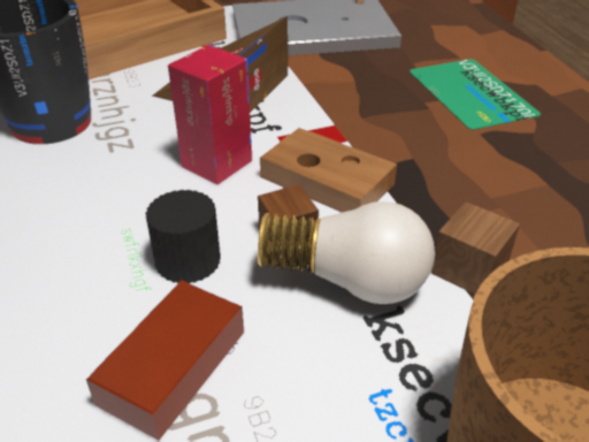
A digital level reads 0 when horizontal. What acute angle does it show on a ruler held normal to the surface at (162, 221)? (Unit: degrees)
90°
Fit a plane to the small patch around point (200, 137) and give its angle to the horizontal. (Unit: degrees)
90°
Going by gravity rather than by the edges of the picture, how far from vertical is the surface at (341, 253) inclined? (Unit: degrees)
32°
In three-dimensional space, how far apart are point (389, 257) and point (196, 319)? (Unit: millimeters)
84mm
